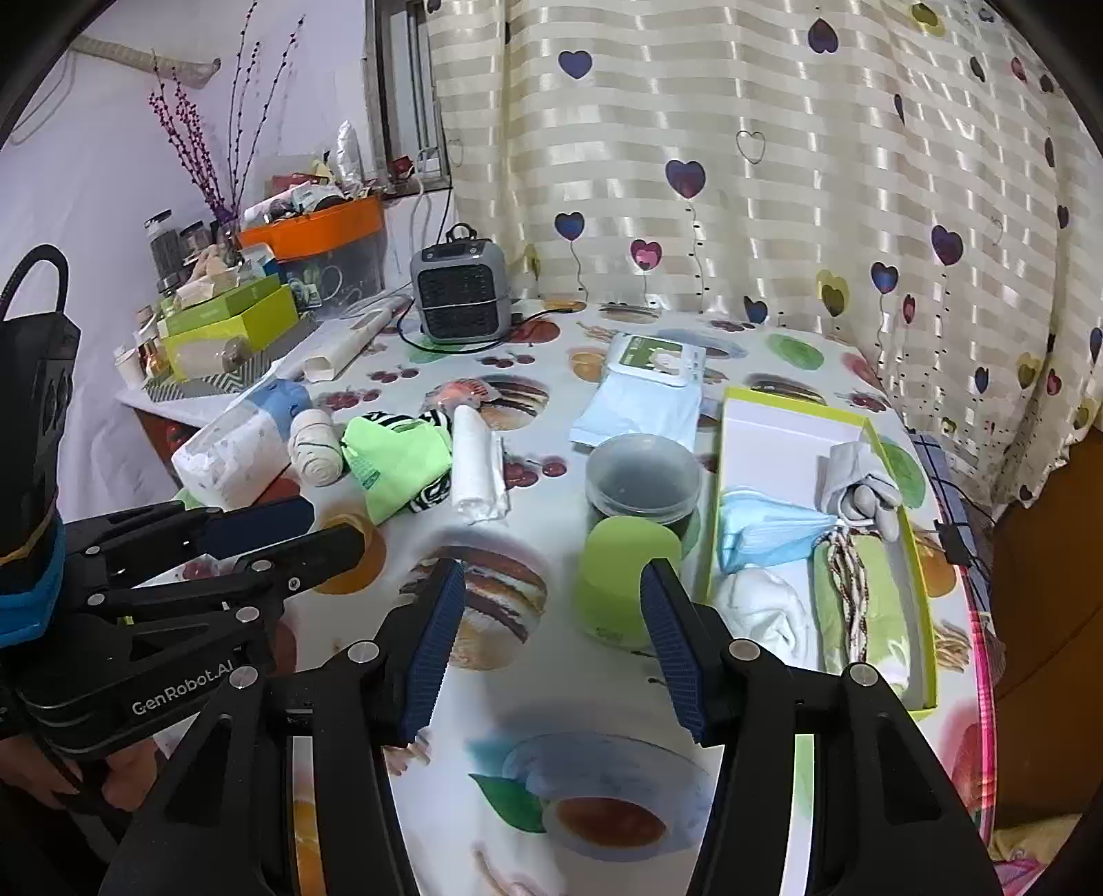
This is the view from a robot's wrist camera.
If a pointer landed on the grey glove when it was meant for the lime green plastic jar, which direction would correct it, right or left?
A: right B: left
B: left
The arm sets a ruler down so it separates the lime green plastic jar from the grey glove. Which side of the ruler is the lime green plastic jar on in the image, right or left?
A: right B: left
B: left
